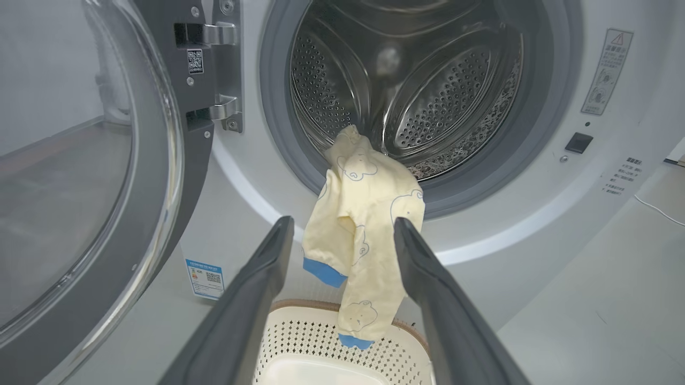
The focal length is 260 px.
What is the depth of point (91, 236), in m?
0.200
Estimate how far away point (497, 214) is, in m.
0.354
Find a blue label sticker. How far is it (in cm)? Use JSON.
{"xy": [205, 274], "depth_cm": 47.6}
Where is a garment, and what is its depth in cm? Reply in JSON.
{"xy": [372, 193], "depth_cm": 33.7}
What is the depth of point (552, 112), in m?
0.271
